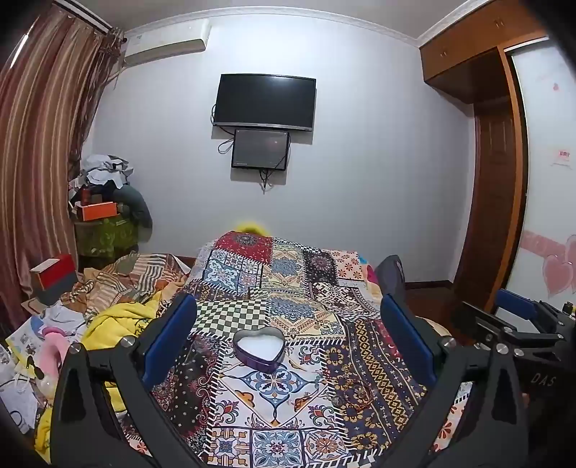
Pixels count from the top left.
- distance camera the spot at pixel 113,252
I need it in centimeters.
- 118.8 centimeters
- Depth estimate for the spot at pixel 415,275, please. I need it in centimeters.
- 188.8 centimeters
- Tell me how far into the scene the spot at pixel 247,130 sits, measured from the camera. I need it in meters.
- 1.441 meters
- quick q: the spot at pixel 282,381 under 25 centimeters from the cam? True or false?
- false
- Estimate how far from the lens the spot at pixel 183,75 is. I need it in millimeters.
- 1345 millimeters
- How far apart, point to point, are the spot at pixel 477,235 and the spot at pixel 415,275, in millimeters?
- 751 millimeters
